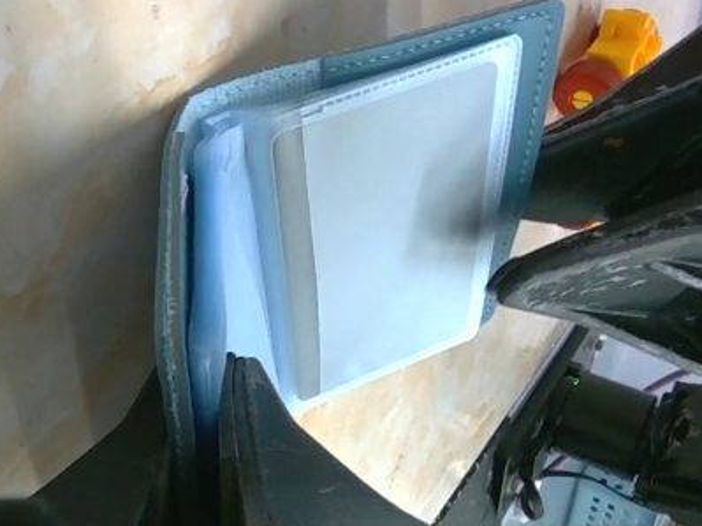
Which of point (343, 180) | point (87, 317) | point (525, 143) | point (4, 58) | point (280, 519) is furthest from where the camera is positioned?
point (525, 143)

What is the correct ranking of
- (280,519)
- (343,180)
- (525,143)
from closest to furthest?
(280,519) < (343,180) < (525,143)

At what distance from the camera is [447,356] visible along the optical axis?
355mm

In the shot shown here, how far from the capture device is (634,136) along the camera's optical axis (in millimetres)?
217

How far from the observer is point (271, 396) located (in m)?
0.12

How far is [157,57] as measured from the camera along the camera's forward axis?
137mm

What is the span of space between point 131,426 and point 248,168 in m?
0.07

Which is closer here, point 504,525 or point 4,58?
point 4,58

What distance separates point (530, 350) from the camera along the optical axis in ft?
1.64

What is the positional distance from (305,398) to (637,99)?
11.5 cm

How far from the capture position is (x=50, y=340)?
13.3cm

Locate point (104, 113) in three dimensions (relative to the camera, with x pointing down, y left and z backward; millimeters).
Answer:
(-26, 43, -128)

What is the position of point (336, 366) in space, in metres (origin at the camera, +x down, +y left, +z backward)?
(0.027, 0.004, -0.200)

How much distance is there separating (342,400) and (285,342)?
0.271 feet

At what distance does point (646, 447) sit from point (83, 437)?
1.514ft

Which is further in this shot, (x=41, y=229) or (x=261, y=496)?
(x=41, y=229)

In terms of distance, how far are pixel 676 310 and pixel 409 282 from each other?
8.3 centimetres

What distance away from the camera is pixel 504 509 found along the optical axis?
54.8 centimetres

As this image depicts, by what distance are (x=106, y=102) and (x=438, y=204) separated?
0.08m

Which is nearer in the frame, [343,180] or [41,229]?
[41,229]

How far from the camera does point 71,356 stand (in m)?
0.14

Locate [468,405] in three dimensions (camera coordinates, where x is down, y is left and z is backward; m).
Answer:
(0.075, -0.060, -0.416)

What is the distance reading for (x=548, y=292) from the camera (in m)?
0.20
